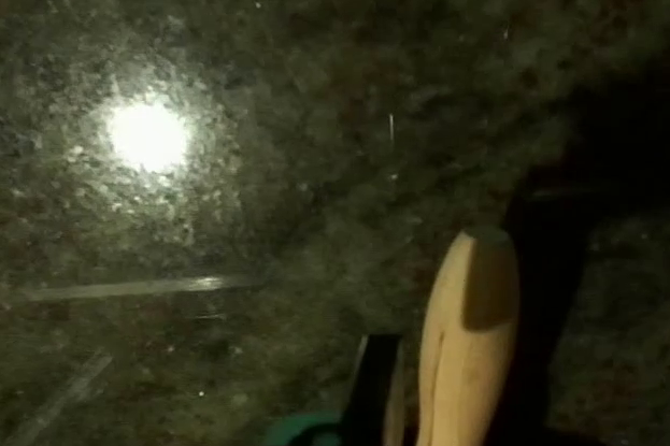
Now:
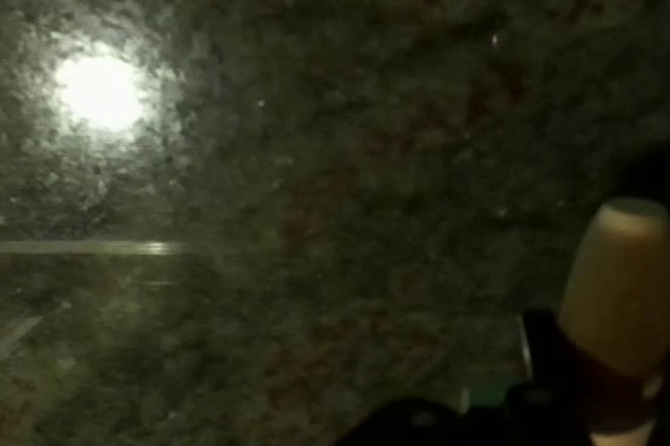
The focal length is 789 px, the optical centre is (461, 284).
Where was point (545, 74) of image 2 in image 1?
[625, 134]
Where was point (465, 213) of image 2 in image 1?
[563, 250]
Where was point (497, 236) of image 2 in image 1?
[591, 267]
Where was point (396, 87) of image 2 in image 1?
[503, 154]
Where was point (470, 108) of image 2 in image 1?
[564, 165]
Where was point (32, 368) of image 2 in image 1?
[210, 404]
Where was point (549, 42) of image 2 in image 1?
[626, 108]
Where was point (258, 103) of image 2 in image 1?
[391, 176]
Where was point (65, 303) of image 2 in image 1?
[236, 349]
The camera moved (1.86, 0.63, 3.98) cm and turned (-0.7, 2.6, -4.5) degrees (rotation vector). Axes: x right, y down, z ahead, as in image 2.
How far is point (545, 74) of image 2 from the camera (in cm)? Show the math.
Same point in image 1: (625, 134)
Lens distortion: small
Without the rotation = (625, 134) rotated by (0.7, -2.6, 4.5) degrees = (600, 137)
Shift in y = 137 - 74 = 63 px
Pixels from centre = 137 - 284 = -147 px
Depth = (focal length × move down - pixels from centre × move ahead) / shift = (789 × 0.63 - (-147) × 3.98) / 63 = (497.07 - (-585.06)) / 63 = 1082.13 / 63 = 17.2 cm
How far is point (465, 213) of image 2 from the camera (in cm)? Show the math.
Same point in image 1: (563, 250)
Lens distortion: small
Without the rotation = (563, 250) rotated by (0.7, -2.6, 4.5) degrees = (530, 247)
Shift in x = 530 - 465 = 65 px
Pixels from centre = 530 - 461 = 69 px
Depth = (focal length × move right - pixels from centre × move ahead) / shift = (789 × 1.86 - 69 × 3.98) / 65 = (1467.54 - 274.62) / 65 = 1192.92 / 65 = 18.4 cm
